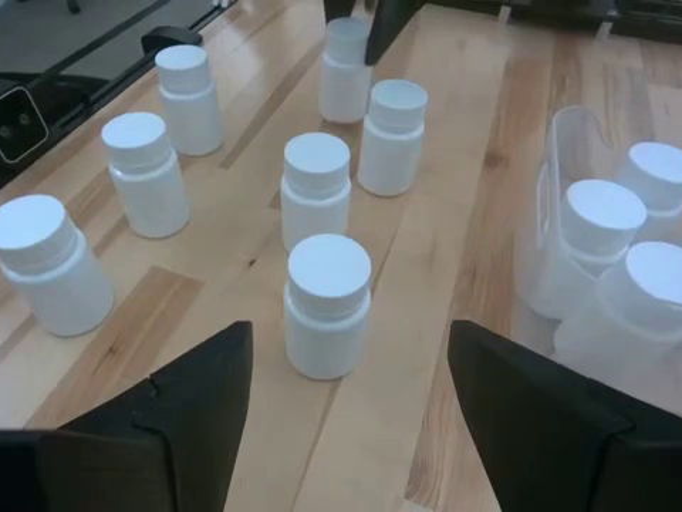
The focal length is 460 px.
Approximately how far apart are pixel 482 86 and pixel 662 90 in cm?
17.2

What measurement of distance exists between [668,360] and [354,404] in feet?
0.538

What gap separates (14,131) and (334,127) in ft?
0.784

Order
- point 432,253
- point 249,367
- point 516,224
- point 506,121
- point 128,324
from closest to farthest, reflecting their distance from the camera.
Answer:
1. point 249,367
2. point 128,324
3. point 432,253
4. point 516,224
5. point 506,121

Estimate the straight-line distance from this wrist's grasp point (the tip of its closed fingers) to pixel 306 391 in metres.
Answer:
0.134

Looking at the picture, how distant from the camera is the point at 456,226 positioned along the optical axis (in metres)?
0.318

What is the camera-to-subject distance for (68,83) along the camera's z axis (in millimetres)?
364

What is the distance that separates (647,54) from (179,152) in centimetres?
49.1

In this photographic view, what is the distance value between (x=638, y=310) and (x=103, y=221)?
30.3 centimetres

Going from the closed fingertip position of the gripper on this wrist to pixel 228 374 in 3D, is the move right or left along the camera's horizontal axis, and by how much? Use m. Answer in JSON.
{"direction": "left", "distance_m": 0.023}

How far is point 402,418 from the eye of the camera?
0.227m

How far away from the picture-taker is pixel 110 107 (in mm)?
386

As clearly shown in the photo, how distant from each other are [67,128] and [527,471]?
40.4cm

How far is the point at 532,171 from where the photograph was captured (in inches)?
14.32

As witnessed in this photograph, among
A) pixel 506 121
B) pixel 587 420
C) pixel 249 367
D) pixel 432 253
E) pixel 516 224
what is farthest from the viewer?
pixel 506 121

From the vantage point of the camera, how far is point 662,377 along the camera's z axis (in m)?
0.247

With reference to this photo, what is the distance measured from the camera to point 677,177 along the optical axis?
245 millimetres

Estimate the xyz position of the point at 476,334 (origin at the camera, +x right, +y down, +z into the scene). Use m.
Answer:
(0.028, 0.016, 0.097)

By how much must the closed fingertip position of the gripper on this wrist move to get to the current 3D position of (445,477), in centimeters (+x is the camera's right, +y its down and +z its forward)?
(4.4, 8.0, 10.1)

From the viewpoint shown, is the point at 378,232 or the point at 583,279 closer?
the point at 583,279

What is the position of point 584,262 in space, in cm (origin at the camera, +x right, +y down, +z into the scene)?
(11.5, 0.3, 22.8)

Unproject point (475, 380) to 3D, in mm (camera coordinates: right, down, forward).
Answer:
(26, 25, 94)

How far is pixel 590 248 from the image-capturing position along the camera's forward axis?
0.224 metres

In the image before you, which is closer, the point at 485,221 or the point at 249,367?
the point at 249,367

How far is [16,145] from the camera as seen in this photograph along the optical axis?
0.313 m

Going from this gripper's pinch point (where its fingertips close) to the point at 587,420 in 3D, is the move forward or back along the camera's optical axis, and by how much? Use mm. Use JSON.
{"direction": "back", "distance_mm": 46}

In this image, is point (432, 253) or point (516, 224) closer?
point (432, 253)
